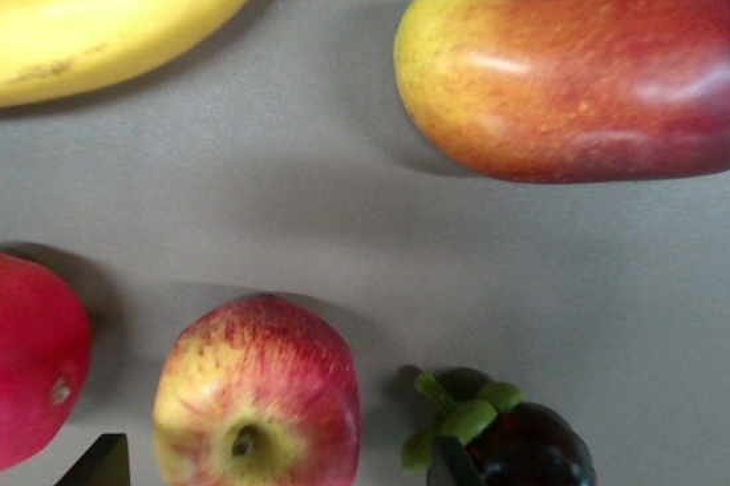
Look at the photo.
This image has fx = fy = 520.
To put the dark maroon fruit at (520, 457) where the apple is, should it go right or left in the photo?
left
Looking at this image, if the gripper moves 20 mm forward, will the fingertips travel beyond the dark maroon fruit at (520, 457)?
yes
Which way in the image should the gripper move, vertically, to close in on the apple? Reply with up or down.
up
